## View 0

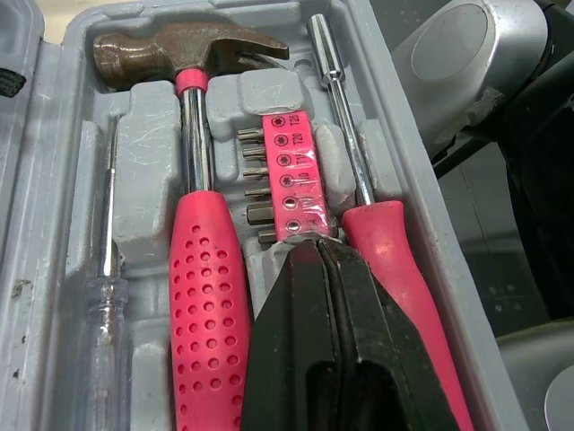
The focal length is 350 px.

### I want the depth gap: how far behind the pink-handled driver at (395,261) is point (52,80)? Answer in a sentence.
Point (52,80) is 25mm farther back.

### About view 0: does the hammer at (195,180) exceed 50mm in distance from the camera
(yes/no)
yes

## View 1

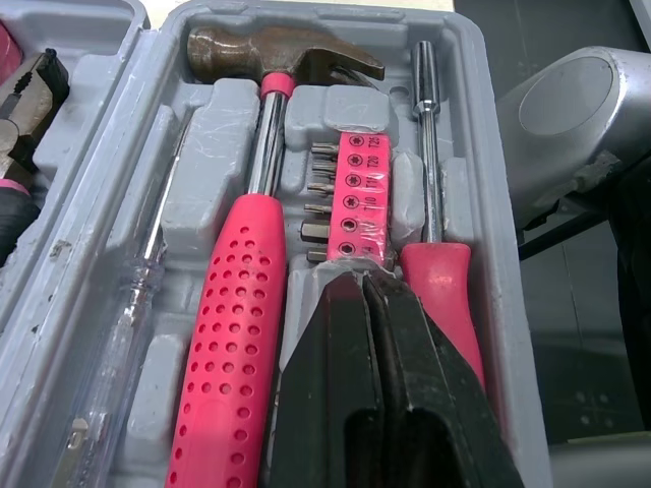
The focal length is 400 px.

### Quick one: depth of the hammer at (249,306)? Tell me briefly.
98mm from the camera.

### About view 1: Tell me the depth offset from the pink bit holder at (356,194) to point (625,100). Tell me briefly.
109mm farther.

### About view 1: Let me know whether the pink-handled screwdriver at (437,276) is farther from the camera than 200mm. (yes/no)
no

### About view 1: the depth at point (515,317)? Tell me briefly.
96mm, roughly.

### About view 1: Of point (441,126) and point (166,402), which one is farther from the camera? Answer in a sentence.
Point (441,126) is deeper.

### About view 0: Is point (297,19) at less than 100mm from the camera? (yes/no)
no

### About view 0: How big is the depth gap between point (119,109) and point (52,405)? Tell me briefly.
39mm, approximately.

